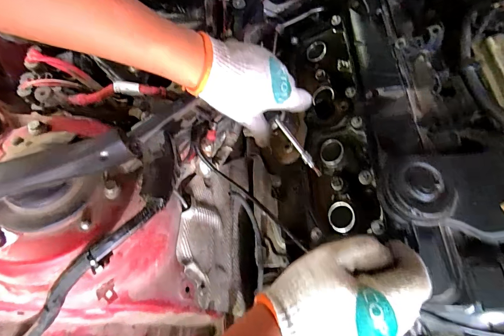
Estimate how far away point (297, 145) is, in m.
0.411
